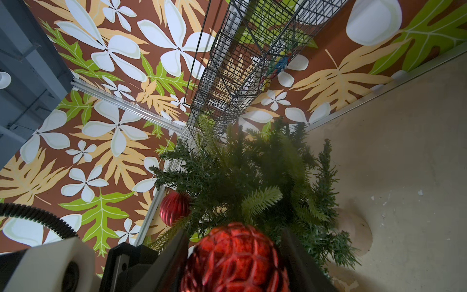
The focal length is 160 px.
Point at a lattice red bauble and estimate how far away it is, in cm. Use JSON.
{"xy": [234, 260], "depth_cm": 7.2}
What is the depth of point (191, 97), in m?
0.664
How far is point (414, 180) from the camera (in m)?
0.288
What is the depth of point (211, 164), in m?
0.241
